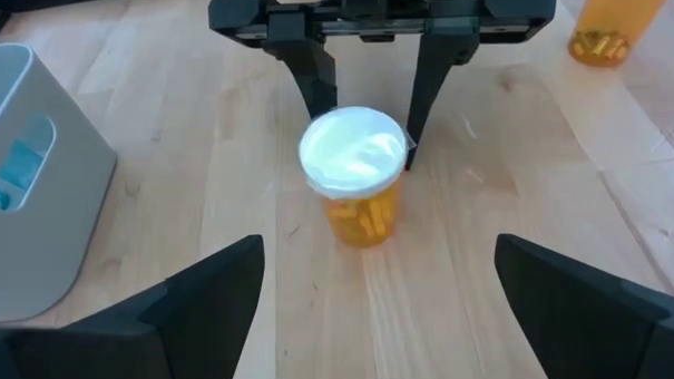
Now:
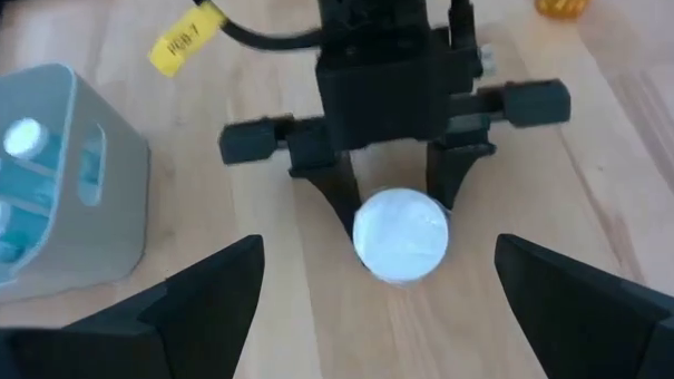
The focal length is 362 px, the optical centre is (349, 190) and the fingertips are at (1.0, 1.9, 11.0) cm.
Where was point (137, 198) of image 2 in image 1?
[84, 217]
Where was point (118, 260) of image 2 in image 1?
[40, 293]
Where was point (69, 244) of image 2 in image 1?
out of view
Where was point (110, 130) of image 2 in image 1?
[64, 127]
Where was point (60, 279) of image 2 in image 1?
out of view
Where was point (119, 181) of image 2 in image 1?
[59, 188]
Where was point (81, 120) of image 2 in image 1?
[26, 108]
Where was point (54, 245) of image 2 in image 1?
out of view
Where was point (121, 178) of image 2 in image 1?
[67, 188]
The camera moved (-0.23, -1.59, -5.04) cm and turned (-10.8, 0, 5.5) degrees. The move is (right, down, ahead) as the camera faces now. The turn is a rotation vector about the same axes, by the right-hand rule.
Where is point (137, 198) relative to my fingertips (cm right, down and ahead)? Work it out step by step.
In image 1: (84, 217)
Lens distortion: small
Without the rotation = (84, 217) rotated by (10.8, 0, -5.5) degrees = (85, 174)
Parallax in x = 85 - 137 = -52 px
Pixels from centre = 85 - 349 = -264 px
Depth = (focal length · move right - pixels from centre · move ahead) / parallax = (362 · (-0.23) - (-264) · (-5.04)) / (-52) = (-83.26 - 1330.56) / (-52) = -1413.82 / (-52) = 27.2 cm
Right of the camera ≈ -16.1 cm
Down from the camera ≈ 0.7 cm
From the fingertips = (right, down, depth) - fingertips = (-16.1, 0.7, 27.2) - (1.0, 1.9, 11.0) = (-17.1, -1.2, 16.2) cm
Would the fingertips close on that exact spot? no
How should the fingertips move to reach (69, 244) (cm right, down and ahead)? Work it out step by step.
In image 1: out of view, so can't triangulate
Depth ≈ 20.0 cm
Right of the camera ≈ -15.7 cm
Down from the camera ≈ 3.1 cm
From the fingertips = (right, down, depth) - fingertips = (-15.7, 3.1, 20.0) - (1.0, 1.9, 11.0) = (-16.7, 1.2, 9.0) cm
Would the fingertips close on that exact spot? no
